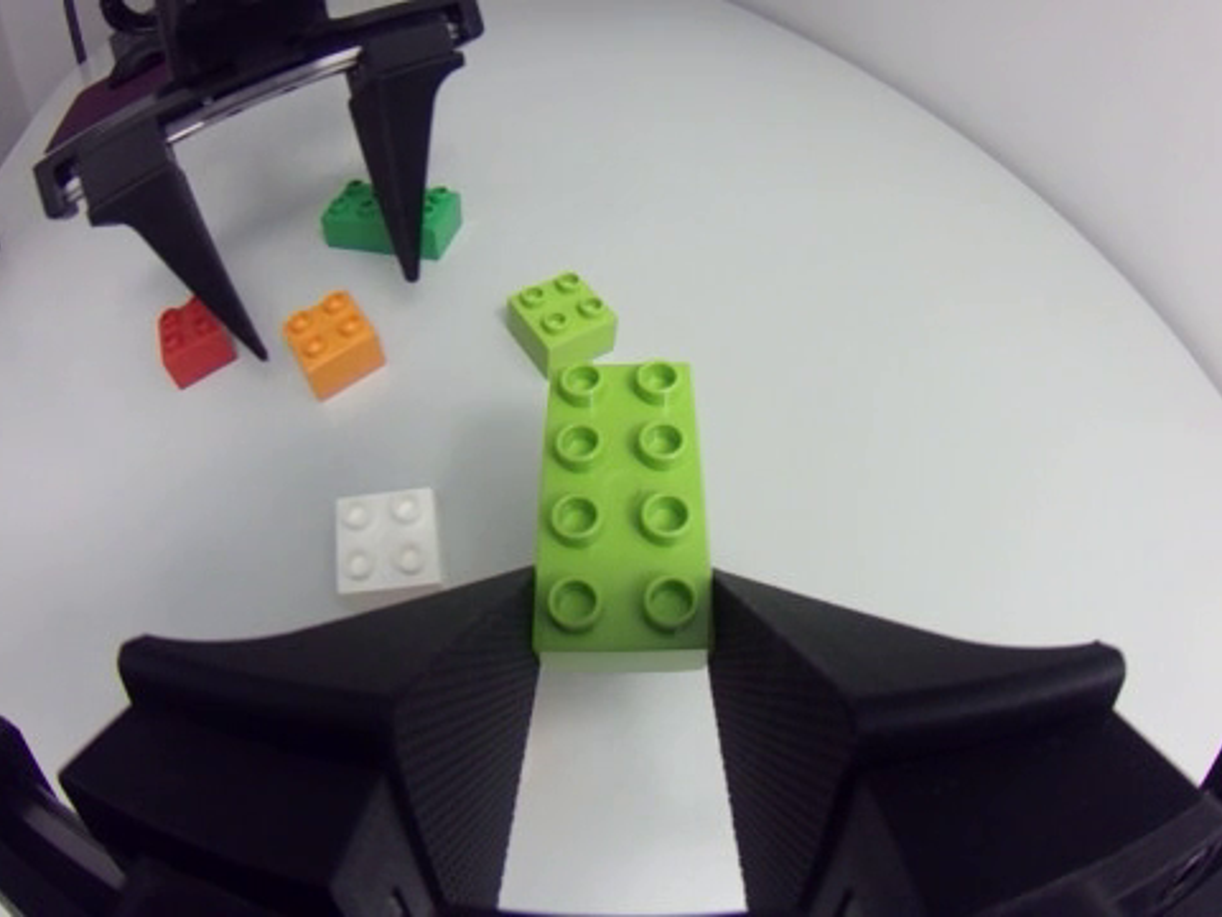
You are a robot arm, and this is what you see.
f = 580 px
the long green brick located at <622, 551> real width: 3.0 centimetres
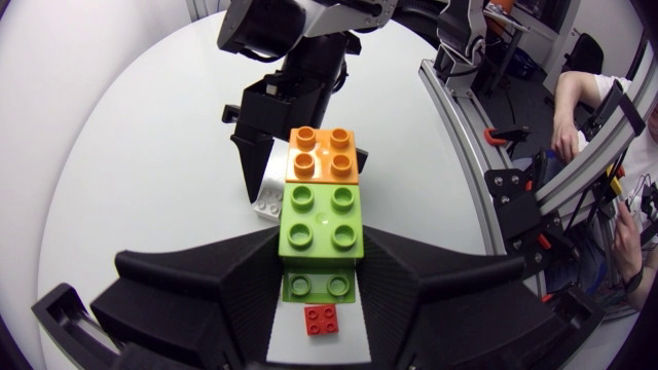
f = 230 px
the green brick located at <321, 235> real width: 3.2 centimetres
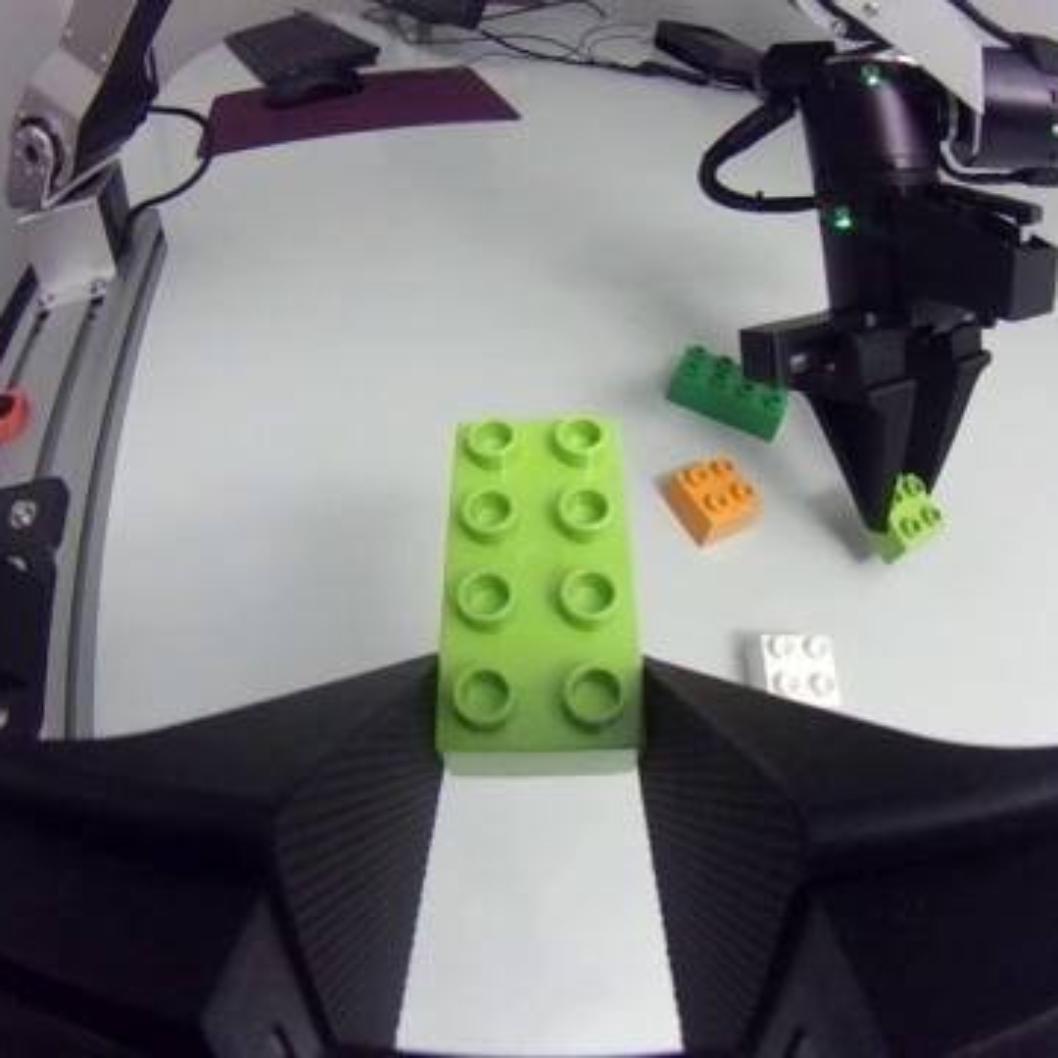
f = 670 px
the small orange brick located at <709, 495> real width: 3.5 centimetres
